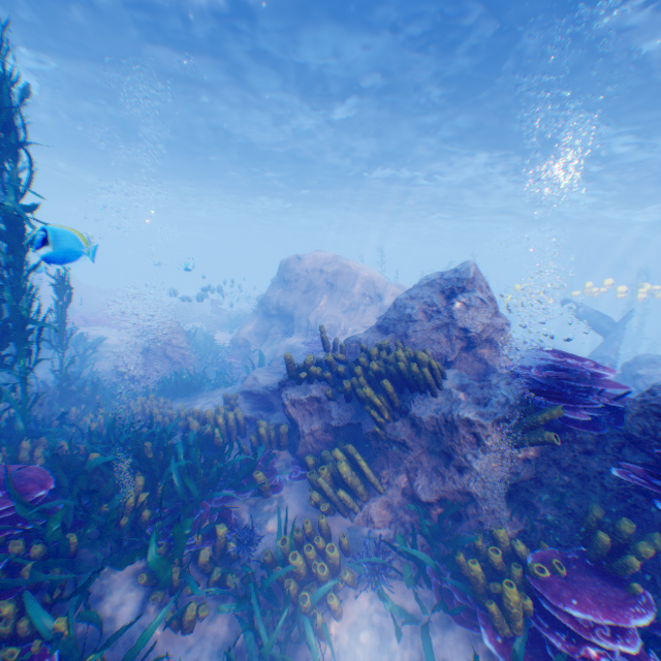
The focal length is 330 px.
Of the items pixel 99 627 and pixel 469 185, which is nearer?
pixel 99 627

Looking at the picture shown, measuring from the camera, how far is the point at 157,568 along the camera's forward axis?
3.49m

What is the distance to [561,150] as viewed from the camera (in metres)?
18.6

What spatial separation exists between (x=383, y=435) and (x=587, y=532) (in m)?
2.51

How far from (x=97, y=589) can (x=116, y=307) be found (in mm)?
29685

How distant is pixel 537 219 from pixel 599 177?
42.7 feet

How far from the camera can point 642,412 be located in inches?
142

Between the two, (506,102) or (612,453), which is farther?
(506,102)

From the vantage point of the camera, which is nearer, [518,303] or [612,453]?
[612,453]

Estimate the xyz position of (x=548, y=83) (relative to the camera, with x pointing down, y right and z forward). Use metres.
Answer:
(-9.80, 8.65, 13.09)

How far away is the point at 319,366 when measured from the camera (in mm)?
6426

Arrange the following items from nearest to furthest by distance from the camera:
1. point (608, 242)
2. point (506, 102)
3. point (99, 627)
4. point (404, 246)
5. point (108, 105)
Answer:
point (99, 627), point (506, 102), point (108, 105), point (608, 242), point (404, 246)

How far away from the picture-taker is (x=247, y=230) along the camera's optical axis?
61.8 m

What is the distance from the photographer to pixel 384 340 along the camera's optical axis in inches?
235

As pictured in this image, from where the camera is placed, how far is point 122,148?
24.6 metres

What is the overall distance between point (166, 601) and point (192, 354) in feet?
35.6

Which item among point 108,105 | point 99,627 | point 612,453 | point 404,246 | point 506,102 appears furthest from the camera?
point 404,246

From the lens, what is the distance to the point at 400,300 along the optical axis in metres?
7.17

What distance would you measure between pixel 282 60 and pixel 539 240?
44.3m

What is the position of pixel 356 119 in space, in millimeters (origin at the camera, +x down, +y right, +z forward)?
(-11024, 1375, 17250)

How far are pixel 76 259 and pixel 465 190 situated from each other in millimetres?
29394

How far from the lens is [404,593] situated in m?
3.90

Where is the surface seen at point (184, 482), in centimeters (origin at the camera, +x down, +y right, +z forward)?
(230, -221, 499)
